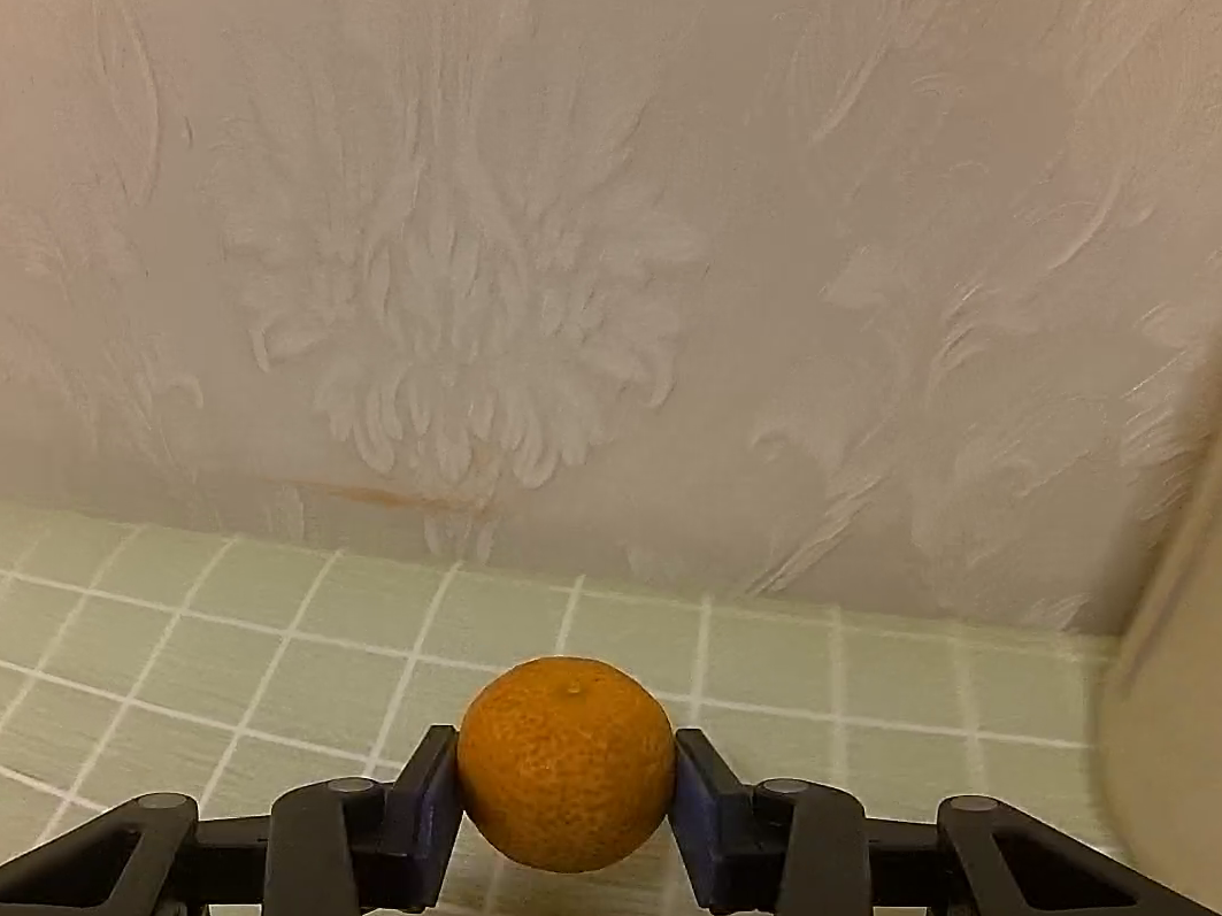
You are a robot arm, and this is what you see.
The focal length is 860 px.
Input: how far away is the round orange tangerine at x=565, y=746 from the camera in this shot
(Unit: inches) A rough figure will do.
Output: approximately 5 in
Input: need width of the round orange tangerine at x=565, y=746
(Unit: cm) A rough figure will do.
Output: approximately 3 cm
